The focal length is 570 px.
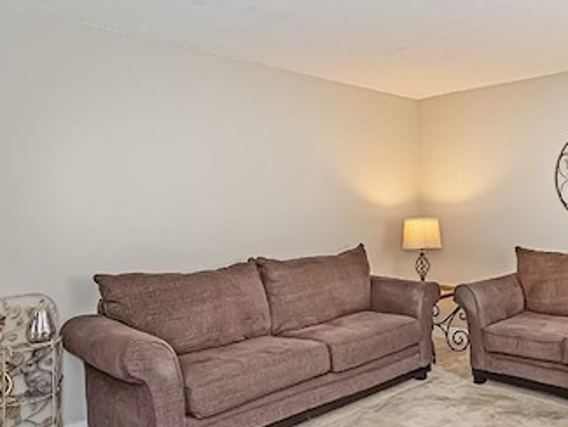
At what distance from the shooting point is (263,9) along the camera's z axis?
10.7ft

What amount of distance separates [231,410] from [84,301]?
1.15 metres

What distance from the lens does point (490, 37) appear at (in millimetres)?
3611

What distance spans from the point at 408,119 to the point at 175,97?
249cm

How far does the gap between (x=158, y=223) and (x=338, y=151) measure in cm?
176

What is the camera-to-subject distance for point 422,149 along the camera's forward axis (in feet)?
18.4

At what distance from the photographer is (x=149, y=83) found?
3.87 m

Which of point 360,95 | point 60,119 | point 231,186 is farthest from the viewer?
point 360,95

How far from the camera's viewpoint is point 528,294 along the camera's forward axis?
13.6 ft

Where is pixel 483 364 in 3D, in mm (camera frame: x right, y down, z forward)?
(1423, 1081, 3853)

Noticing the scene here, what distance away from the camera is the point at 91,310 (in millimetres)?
3591

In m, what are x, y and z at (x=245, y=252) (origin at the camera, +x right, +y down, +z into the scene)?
(-0.25, 0.29, 4.31)

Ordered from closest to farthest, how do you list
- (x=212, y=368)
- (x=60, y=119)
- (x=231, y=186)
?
(x=212, y=368) → (x=60, y=119) → (x=231, y=186)

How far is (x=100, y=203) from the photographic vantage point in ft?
12.0

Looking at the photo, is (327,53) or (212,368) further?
(327,53)

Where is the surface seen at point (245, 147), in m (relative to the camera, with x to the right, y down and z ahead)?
(-0.25, -0.47, 4.31)

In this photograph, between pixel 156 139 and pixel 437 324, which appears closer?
pixel 156 139

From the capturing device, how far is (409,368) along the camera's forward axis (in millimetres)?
3978

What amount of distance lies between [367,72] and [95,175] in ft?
7.26

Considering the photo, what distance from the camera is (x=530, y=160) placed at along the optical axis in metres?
4.67

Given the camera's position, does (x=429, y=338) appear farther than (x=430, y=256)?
No

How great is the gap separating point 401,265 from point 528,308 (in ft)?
5.14

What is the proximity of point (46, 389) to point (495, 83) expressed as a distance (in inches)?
160
